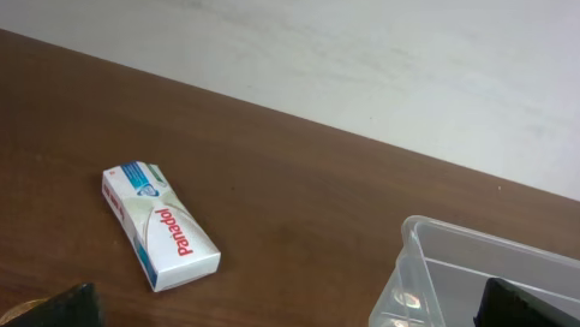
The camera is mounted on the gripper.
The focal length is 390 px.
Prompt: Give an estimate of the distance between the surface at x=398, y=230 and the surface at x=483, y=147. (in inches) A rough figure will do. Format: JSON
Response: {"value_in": 12}

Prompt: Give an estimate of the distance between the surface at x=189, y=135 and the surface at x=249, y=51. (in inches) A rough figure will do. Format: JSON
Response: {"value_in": 7}

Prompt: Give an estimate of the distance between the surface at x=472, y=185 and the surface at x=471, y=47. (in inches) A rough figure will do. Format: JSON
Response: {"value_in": 8}

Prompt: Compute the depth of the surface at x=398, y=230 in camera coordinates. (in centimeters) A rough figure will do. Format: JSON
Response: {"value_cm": 44}

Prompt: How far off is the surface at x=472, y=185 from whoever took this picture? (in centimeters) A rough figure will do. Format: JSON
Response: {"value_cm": 60}

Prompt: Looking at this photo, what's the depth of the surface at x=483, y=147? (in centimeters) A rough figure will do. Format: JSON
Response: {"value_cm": 64}

